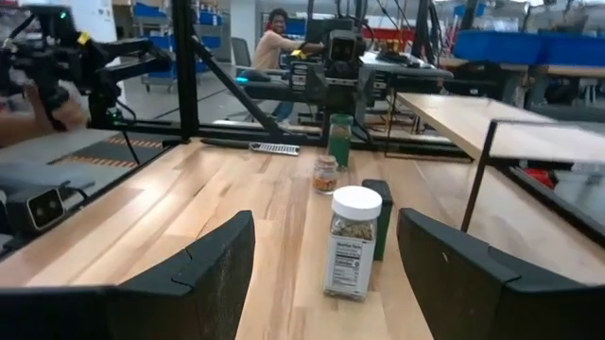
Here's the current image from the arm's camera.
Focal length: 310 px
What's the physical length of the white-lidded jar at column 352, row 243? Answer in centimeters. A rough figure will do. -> ~11 centimeters
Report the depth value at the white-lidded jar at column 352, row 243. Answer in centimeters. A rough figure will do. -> ~28 centimeters
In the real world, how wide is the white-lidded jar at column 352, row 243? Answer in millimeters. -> ~42 millimeters
